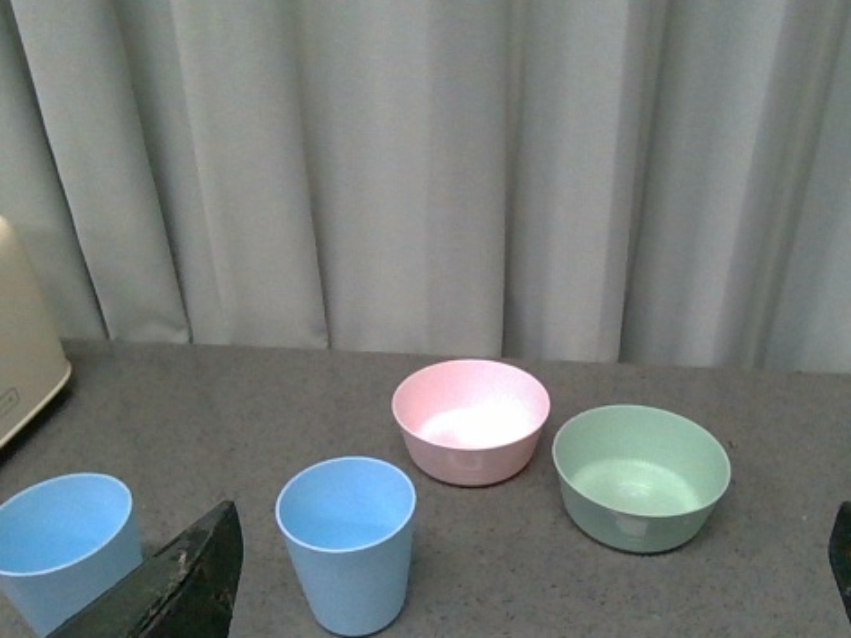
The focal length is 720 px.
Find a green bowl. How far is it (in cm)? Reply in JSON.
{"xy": [644, 476], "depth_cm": 53.3}
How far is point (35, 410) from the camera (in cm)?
58.9
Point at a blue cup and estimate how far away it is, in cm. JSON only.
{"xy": [347, 509], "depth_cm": 43.3}
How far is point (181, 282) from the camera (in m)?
0.699
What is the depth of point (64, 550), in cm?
41.3
